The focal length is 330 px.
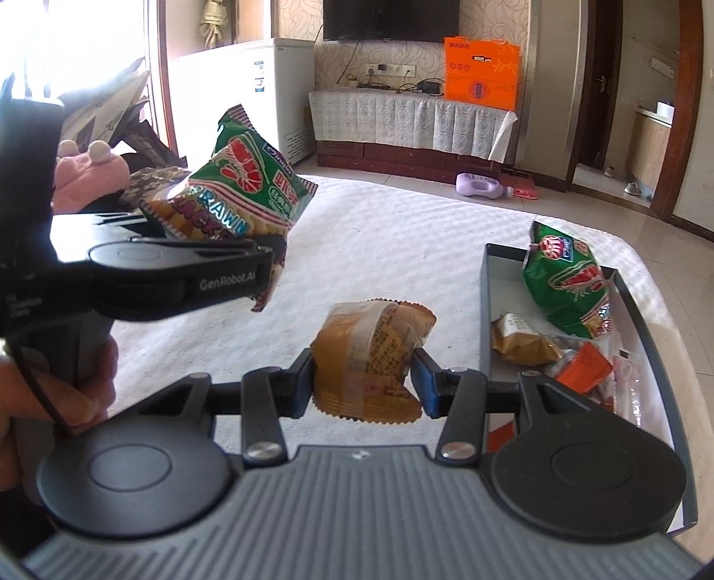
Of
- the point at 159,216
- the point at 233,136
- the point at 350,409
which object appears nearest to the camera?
the point at 350,409

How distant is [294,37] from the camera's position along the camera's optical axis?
6.829 feet

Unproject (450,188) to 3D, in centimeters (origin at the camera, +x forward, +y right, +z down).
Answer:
(188.4, 51.6, -51.3)

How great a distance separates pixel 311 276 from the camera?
1.191 ft

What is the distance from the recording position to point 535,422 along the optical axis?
0.06 meters

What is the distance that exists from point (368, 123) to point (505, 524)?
2.08m

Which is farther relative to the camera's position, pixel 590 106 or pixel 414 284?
pixel 590 106

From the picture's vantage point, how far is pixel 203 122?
200.1 centimetres

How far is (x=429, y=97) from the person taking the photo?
1.73 metres

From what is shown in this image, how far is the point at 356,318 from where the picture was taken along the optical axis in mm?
124

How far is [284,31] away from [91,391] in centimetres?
284.9

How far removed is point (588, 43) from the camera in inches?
53.94

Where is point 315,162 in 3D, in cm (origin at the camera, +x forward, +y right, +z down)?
(223.4, -34.1, -79.8)

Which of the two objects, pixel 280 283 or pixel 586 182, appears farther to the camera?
pixel 586 182

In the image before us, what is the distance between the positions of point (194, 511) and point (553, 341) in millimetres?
289

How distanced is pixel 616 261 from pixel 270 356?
49.6 centimetres

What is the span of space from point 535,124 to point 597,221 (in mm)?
767

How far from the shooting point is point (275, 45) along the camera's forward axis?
1557mm

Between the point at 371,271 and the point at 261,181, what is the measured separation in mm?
196

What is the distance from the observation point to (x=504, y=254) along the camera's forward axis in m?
0.34

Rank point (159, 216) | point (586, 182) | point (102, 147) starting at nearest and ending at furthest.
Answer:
1. point (159, 216)
2. point (102, 147)
3. point (586, 182)

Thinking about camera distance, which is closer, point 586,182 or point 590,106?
point 586,182

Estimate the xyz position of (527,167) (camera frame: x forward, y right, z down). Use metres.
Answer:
(2.047, 1.150, -0.754)
